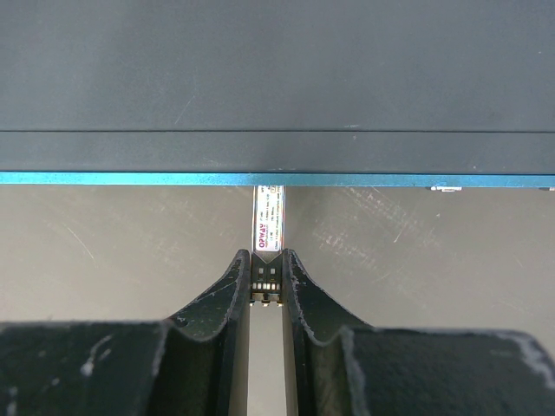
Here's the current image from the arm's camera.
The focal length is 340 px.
Seen from the camera, of the spot at pixel column 470, row 230 and the spot at pixel column 69, row 93 the further one is the spot at pixel column 470, row 230.
The spot at pixel column 325, row 118 sits 12.5 centimetres from the camera.
A straight line from the spot at pixel column 470, row 230 to the spot at pixel column 431, row 275 would be 3.1 centimetres long.
The distance from the spot at pixel column 177, row 58 to the spot at pixel column 149, row 80 is 1.3 centimetres.
